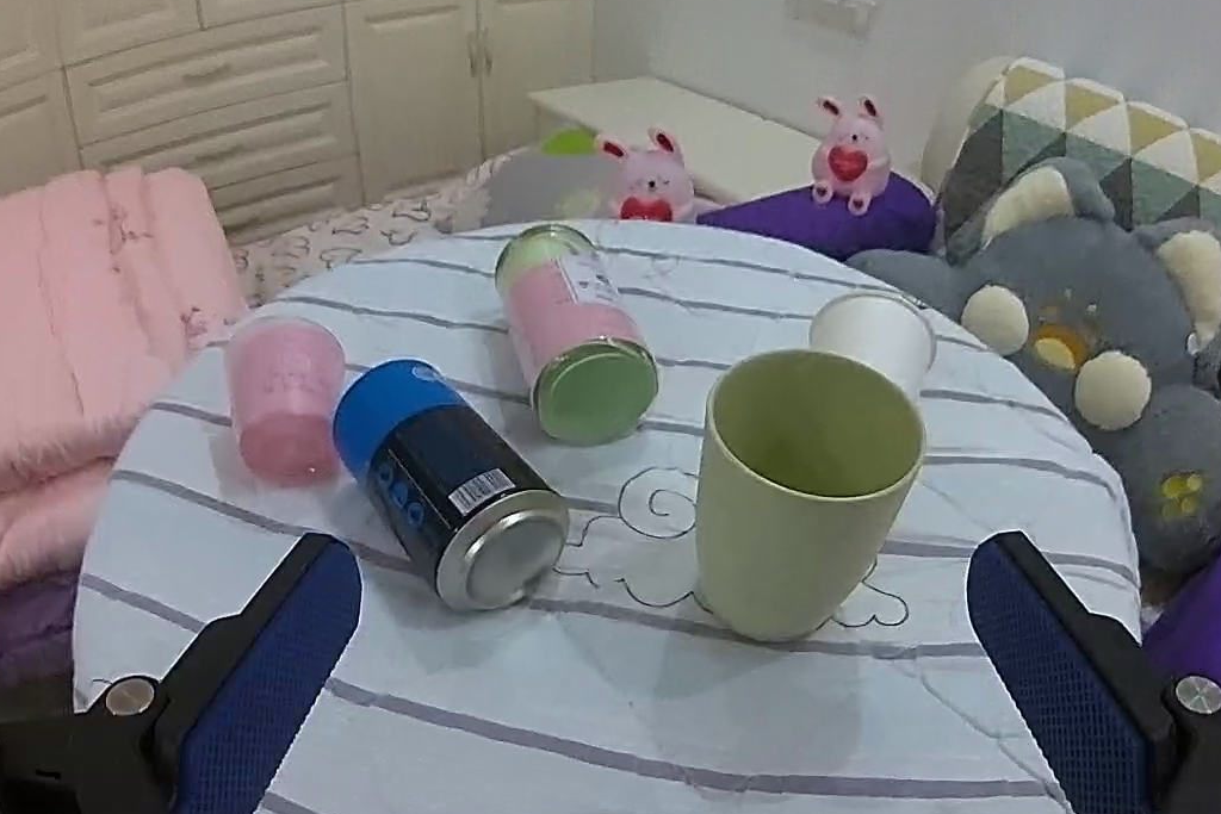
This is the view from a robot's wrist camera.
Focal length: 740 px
If an object at the centre and the small pink cup at column 280, row 364 were listed from left to right, would the small pink cup at column 280, row 364 be listed before or after the centre object?
A. after B. before
Answer:
B. before
Turning the image 90 degrees counterclockwise, in which half would the white paper cup at column 876, row 331 land, top or bottom?
A. bottom B. top
Answer:
B. top
If the white paper cup at column 876, row 331 is going to bump into the grey plush by moving sideways, it has to move which way in the picture, left or right?
A. right B. left
Answer:
A. right
If a flash went off at the camera, which object would its light reach last, the white paper cup at column 876, row 331 or the grey plush?
A. the grey plush B. the white paper cup
Answer:
A. the grey plush
If we keep only the pixel columns to the right of the blue can at column 472, row 514's center, is the small pink cup at column 280, row 364's center kept?
A. yes B. no
Answer:
B. no
To centre the grey plush in the frame, would a left or right pan of the camera help?
A. right B. left
Answer:
A. right
